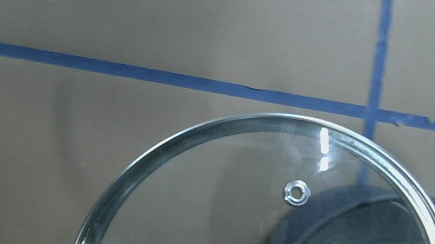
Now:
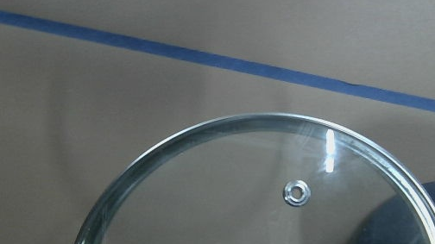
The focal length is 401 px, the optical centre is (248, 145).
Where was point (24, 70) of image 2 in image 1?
out of view
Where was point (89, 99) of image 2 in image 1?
out of view
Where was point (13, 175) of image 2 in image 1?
out of view
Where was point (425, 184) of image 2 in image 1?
hidden
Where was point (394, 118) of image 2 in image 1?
hidden
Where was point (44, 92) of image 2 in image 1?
out of view
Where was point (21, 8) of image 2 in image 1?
out of view
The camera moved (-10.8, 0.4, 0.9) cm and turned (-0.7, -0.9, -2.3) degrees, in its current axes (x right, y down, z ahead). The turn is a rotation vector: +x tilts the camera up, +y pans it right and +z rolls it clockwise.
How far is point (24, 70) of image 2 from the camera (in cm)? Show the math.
Match in image 1: out of view, so can't triangulate
Depth ≈ 29.6 cm
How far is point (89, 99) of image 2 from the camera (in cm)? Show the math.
Match in image 1: out of view, so can't triangulate
Depth ≈ 30.0 cm
